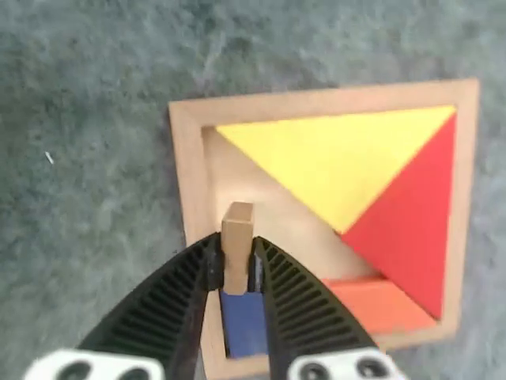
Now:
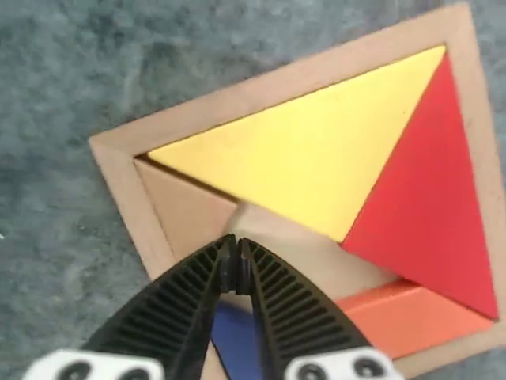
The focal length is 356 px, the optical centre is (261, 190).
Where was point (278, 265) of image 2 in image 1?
moved
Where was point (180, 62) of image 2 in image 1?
[252, 58]
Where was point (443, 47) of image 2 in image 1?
[453, 107]
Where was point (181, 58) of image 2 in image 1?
[253, 56]
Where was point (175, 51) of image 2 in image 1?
[251, 47]
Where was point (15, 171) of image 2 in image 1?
[84, 106]
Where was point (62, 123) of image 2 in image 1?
[139, 78]
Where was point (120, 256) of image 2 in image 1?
[151, 204]
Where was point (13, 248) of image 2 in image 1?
[59, 172]
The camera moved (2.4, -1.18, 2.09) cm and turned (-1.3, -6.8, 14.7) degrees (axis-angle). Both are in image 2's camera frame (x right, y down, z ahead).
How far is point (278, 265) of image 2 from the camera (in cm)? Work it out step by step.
In image 1: it moved, so can't triangulate
Depth ≈ 10.8 cm
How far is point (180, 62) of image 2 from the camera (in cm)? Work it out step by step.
In image 1: (252, 58)
Lens distortion: small
With the camera's turn undone = (252, 58) rotated by (1.3, 6.8, -14.7) degrees = (259, 50)
Disparity in x = 259 − 180 = 79 px
Pixels from centre = 259 − 261 = -2 px
Depth = (focal length × move right − pixels from centre × move ahead) ÷ disparity = (356 × 2.4 − (-2) × 2.09) ÷ 79 = (854.4 − (-4.18)) ÷ 79 = 858.58 ÷ 79 = 10.9 cm
